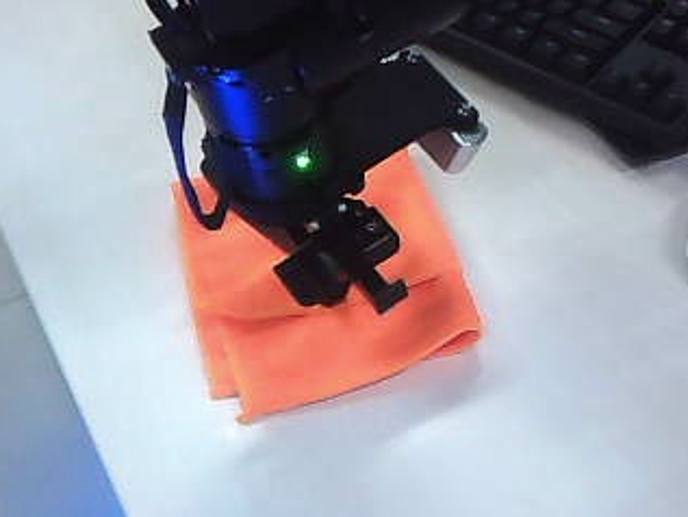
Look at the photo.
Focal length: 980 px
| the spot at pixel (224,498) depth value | 19.1 inches |
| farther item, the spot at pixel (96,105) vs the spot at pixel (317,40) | The spot at pixel (96,105) |
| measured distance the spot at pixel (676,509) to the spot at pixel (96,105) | 18.2 inches |
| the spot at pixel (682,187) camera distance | 24.8 inches |
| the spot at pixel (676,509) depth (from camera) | 18.7 inches |
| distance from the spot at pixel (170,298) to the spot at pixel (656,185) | 12.3 inches |
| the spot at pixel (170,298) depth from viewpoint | 22.6 inches |
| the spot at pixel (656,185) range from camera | 24.9 inches |
